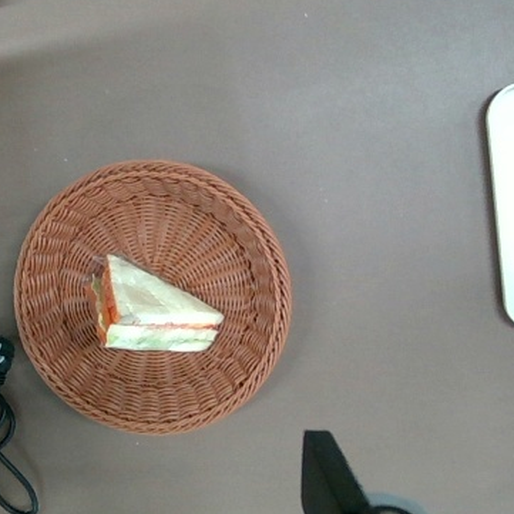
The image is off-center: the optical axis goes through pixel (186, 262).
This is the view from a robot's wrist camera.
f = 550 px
Input: Give me the signed offset of the sandwich from the camera along each of the axes x right, y down, z forward, in inches.
Output: (-1.2, 1.9, 20.5)
